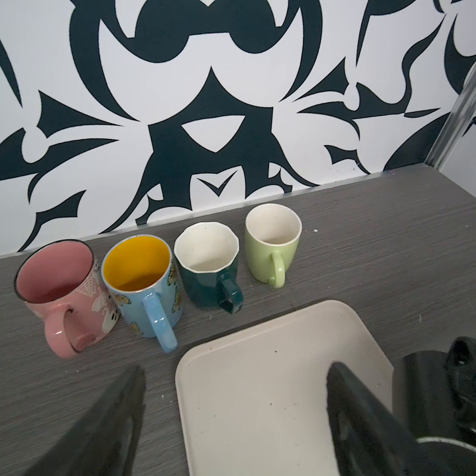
> With pixel x increasing to the right, is the handle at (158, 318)'s x-coordinate minus the image centre's x positive or negative?
A: positive
B: negative
B
> Suppose you stand behind the camera facing the same way. Which shoulder, right or left, is the handle closer to?
A: right
B: left
B
